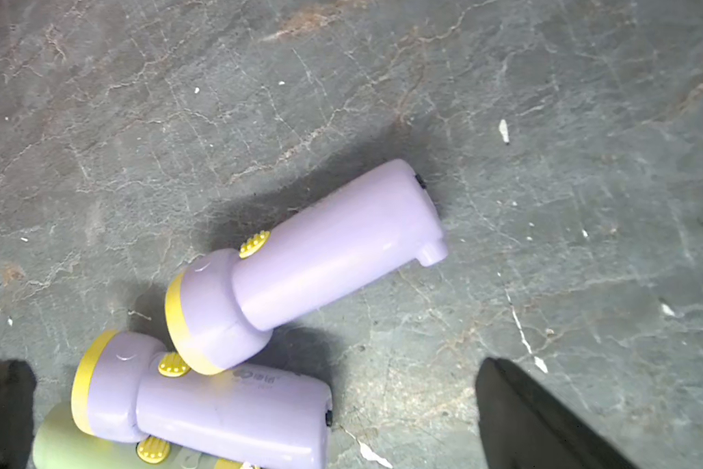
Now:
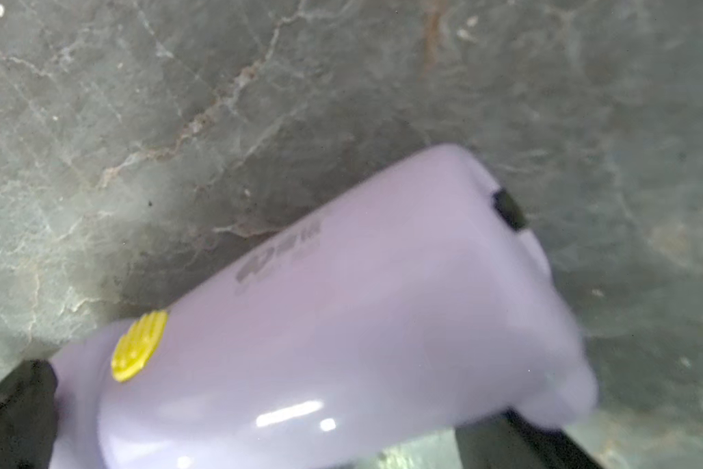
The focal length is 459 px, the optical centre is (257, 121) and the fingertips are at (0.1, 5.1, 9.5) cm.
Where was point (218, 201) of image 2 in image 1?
[292, 193]
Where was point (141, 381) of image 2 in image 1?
[257, 256]
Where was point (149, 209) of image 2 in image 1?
[253, 197]
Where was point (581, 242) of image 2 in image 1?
[455, 215]
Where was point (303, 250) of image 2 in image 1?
[339, 196]
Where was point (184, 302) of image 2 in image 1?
[279, 226]
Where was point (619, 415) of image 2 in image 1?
[475, 306]
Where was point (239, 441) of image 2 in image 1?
[302, 281]
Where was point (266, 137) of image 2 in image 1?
[322, 161]
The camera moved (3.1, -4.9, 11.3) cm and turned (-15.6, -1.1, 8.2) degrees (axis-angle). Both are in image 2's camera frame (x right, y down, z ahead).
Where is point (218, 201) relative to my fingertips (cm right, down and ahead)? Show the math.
Match in image 1: (292, 193)
Lens distortion: small
Corrected for the turn = (292, 193) rotated by (15.6, 1.1, -8.2) degrees = (302, 61)
Parallax in y = 61 - 201 = -140 px
Pixels from centre = 61 - 121 = -60 px
Depth = (focal length * move down - pixels from centre * move ahead) / parallax = (459 * (-4.9) - (-60) * 11.3) / (-140) = (-2249.1 - (-678)) / (-140) = -1571.1 / (-140) = 11.2 cm
Right of the camera ~ -0.9 cm
Down from the camera ~ 1.8 cm
Offset = (right, down, depth) - fingertips = (-0.9, 1.8, 11.2) - (0.1, 5.1, 9.5) = (-1.0, -3.3, 1.7) cm
Between the fingers? no
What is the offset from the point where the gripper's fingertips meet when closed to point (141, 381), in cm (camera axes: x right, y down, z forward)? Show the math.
Match in image 1: (257, 256)
Lens distortion: small
Corrected for the turn = (257, 256) rotated by (15.6, 1.1, -8.2) degrees = (275, 126)
Parallax in y = 126 - 381 = -255 px
Pixels from centre = 126 - 121 = 5 px
Depth = (focal length * move down - pixels from centre * move ahead) / parallax = (459 * (-4.9) - 5 * 11.3) / (-255) = (-2249.1 - 56.5) / (-255) = -2305.6 / (-255) = 9.0 cm
Right of the camera ~ -2.3 cm
Down from the camera ~ 4.8 cm
Offset = (right, down, depth) - fingertips = (-2.3, 4.8, 9.0) - (0.1, 5.1, 9.5) = (-2.4, -0.3, -0.5) cm
Between the fingers? maybe
